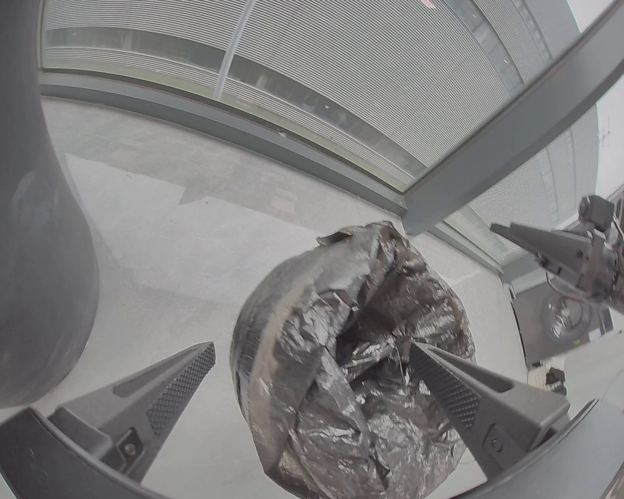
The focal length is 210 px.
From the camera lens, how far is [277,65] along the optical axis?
0.377 metres

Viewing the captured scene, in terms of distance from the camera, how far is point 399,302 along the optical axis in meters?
0.233

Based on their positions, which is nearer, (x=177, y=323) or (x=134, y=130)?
(x=177, y=323)

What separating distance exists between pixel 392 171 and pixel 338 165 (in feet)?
0.701

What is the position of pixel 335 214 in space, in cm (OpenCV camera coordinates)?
(6.3, -9.6, 55.5)

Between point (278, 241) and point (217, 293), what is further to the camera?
point (278, 241)

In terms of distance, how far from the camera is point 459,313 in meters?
0.200

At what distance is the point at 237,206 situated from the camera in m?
0.405

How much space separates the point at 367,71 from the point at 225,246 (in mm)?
518

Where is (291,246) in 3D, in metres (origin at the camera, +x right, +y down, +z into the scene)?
(-0.043, -0.005, 0.433)

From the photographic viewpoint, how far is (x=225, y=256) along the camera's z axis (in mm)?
347

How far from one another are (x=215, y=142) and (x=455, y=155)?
0.740 meters

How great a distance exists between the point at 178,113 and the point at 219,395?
1.934 feet

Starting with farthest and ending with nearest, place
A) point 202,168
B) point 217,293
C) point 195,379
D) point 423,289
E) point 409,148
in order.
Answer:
point 409,148 > point 202,168 > point 217,293 > point 423,289 > point 195,379

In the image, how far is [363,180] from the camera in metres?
0.640

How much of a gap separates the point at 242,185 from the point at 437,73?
22.52 inches

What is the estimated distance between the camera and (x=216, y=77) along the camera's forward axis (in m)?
0.384

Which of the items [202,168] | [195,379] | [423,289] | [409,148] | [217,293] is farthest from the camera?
[409,148]

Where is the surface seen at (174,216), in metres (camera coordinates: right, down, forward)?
(-0.246, -0.058, 0.324)

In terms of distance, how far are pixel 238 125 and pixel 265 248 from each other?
330 millimetres

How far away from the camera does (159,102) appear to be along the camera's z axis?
13.78 inches

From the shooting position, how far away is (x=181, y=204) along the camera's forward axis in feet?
1.114
